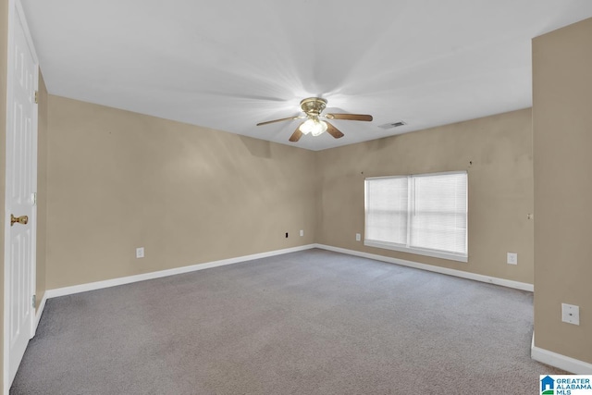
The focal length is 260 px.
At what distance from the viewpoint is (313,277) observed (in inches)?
144

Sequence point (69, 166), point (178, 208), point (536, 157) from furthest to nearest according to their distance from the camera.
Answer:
1. point (178, 208)
2. point (69, 166)
3. point (536, 157)

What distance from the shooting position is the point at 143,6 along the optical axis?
1.59 m

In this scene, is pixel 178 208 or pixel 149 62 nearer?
pixel 149 62

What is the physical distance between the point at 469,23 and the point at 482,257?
2983 mm

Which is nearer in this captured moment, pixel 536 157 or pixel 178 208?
pixel 536 157

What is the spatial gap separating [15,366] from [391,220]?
4554 millimetres

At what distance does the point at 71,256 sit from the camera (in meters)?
2.99

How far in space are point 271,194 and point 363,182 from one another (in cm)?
176

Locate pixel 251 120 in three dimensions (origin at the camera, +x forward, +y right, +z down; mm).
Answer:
(3756, -643, -1100)

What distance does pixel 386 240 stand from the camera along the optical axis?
15.2 feet

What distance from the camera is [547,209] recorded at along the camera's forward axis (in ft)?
5.86

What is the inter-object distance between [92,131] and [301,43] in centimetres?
278

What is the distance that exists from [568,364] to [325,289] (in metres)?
2.05

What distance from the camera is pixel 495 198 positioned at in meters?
3.42

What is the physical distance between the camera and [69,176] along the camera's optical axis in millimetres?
3000

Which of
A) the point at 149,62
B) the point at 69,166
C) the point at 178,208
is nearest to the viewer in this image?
the point at 149,62

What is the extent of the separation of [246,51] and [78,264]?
3026mm

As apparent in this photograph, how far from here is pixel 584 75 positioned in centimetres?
167

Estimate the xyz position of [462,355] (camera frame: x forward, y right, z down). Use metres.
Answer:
(1.85, 1.17, 1.12)

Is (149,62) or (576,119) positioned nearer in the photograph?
(576,119)

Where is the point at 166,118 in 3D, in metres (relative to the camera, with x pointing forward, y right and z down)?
(3.71, -1.84, -1.11)

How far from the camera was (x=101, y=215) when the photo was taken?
320 cm
